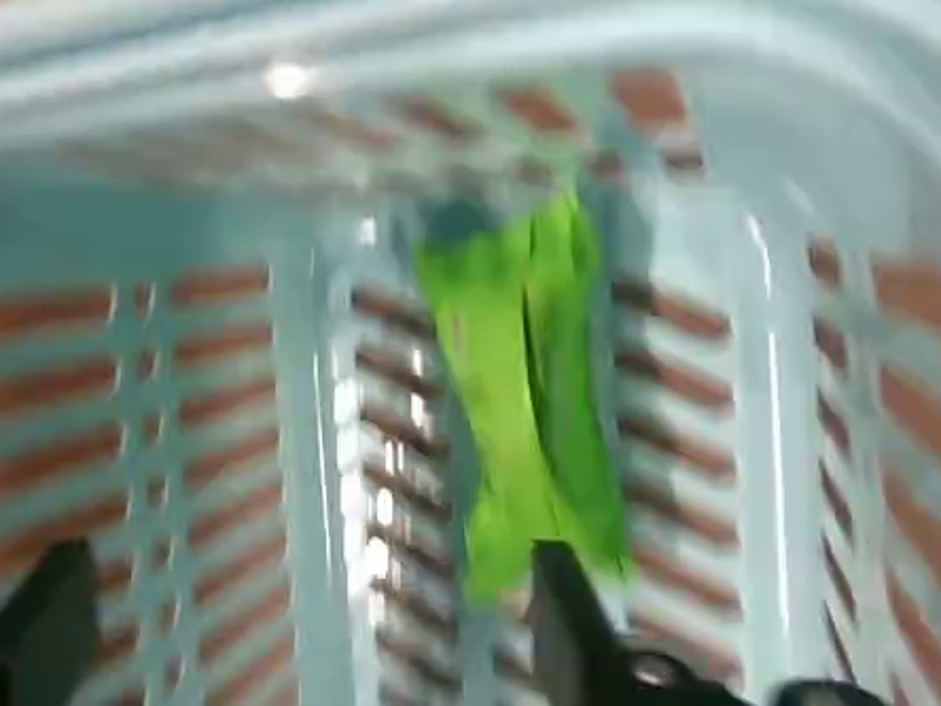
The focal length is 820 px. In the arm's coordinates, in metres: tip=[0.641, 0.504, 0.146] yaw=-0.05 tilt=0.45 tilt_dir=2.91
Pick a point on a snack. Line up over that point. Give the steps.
Snack: at (530, 393)
Spot straight below the gripper: (479, 438)
Gap right in the image ≈ 0.016 m
Gap up in the image ≈ 0.016 m
Image right, in the arm's axes = (cos(yaw), sin(yaw)) = (cos(-0.05), sin(-0.05)) = (0.999, -0.050)
Image up, in the arm's axes = (-sin(yaw), cos(yaw)) = (0.050, 0.999)
Move = gap right × image right + gap up × image up = 0.016 × (0.999, -0.050) + 0.016 × (0.050, 0.999) = (0.017, 0.015) m
New position = tip + move = (0.641, 0.504) + (0.017, 0.015) = (0.658, 0.519) m
Distance to move = √(0.017² + 0.015²) = 0.023 m
Lined up already (within 0.02 m)? 0.023 ≥ 0.02, so no
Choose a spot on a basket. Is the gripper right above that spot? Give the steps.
Basket: at (62, 96)
Spot straight below the gripper: (479, 438)
Gap right in the image ≈ -0.030 m
Gap up in the image ≈ 0.085 m
Image right, in the arm's axes = (cos(yaw), sin(yaw)) = (cos(-0.05), sin(-0.05)) = (0.999, -0.050)
Image up, in the arm's axes = (-sin(yaw), cos(yaw)) = (0.050, 0.999)
Move = gap right × image right + gap up × image up = -0.030 × (0.999, -0.050) + 0.085 × (0.050, 0.999) = (-0.026, 0.086) m
New position = tip + move = (0.641, 0.504) + (-0.026, 0.086) = (0.615, 0.590) m
Distance to move = √((-0.026)² + 0.086²) = 0.090 m
Lined up (within 0.02 m)? 0.090 ≥ 0.02, so no
